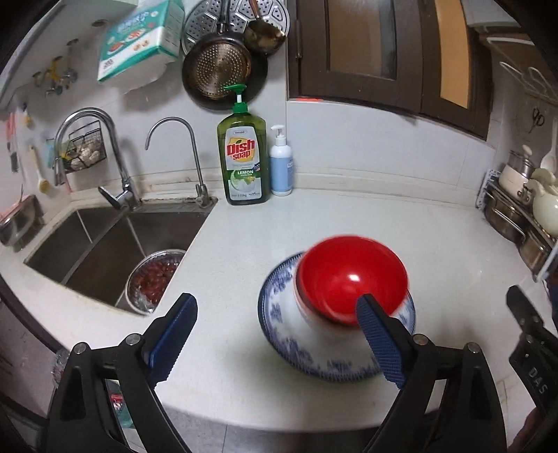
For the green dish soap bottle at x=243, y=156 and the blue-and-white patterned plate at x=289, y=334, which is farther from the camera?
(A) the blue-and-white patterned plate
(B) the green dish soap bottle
B

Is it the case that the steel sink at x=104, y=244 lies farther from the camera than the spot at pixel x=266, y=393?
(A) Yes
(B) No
A

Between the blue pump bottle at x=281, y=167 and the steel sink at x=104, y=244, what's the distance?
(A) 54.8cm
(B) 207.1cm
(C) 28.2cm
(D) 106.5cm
A

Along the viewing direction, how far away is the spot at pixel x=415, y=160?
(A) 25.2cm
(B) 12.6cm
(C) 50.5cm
C

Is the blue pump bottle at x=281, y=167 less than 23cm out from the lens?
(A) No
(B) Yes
A

